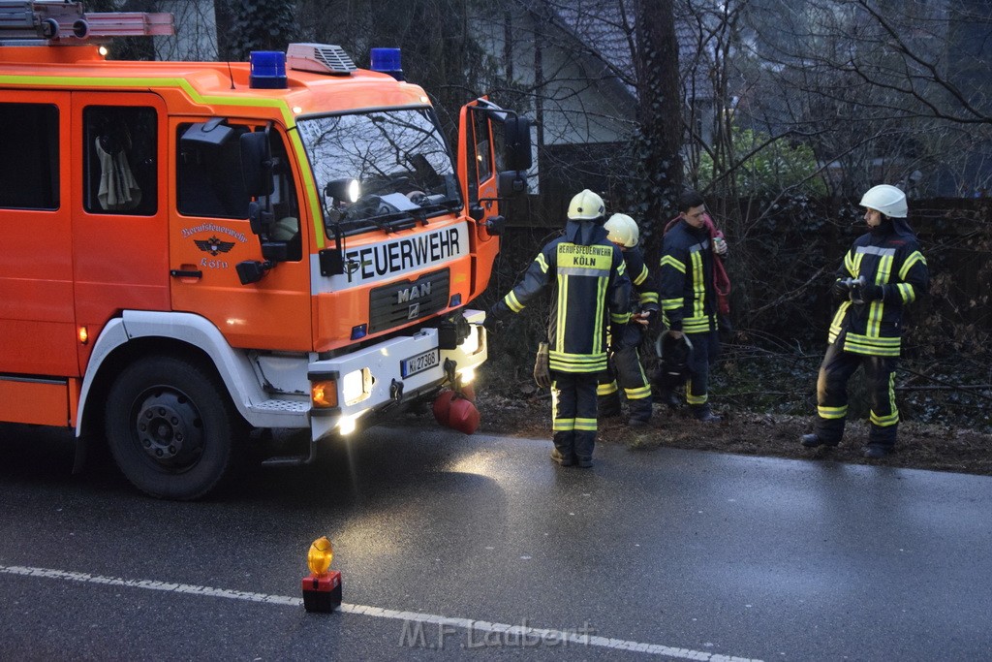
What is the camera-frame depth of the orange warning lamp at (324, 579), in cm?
498.4
